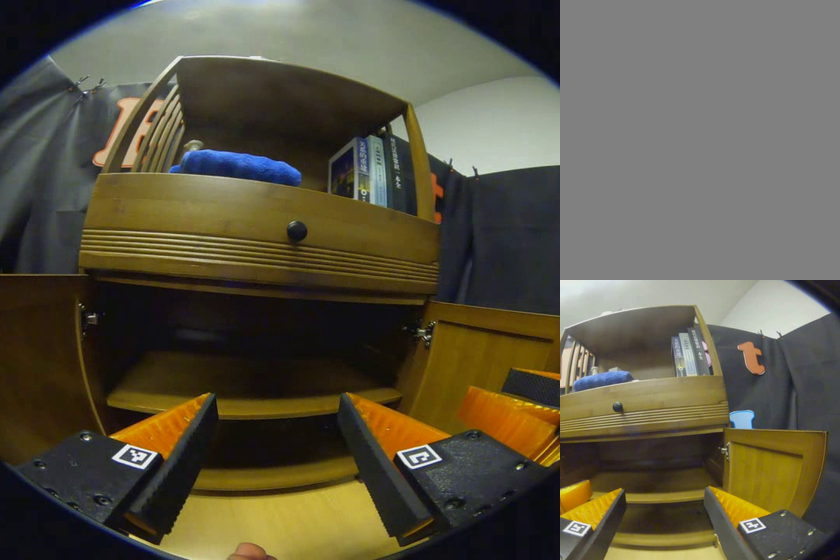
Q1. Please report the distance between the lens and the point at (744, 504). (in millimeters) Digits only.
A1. 104

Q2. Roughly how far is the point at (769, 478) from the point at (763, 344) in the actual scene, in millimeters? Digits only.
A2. 1049

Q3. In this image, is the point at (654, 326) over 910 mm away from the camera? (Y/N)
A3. N.

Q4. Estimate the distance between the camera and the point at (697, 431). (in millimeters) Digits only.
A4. 343

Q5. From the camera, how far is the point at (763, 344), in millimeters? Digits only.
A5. 880

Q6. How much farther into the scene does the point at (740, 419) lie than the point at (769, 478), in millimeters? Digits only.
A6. 588

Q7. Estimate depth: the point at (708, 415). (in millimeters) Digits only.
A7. 340

